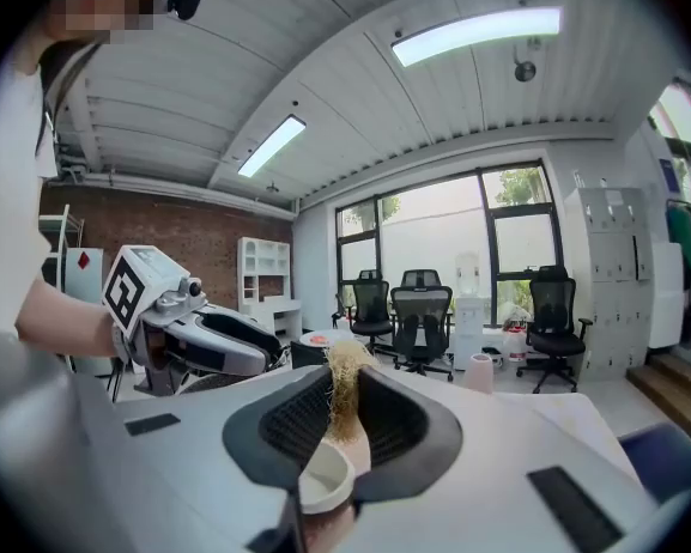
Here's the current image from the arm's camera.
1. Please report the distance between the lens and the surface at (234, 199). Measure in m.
2.67
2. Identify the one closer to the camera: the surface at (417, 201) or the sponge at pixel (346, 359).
sponge at pixel (346, 359)
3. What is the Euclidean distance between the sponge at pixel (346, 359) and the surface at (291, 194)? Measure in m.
3.91
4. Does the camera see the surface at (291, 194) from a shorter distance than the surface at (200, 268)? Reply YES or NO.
NO
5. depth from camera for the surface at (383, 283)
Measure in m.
2.55
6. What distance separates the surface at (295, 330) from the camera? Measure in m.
3.45
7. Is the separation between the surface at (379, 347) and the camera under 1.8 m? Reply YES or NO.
NO
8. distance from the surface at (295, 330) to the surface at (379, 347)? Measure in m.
1.83
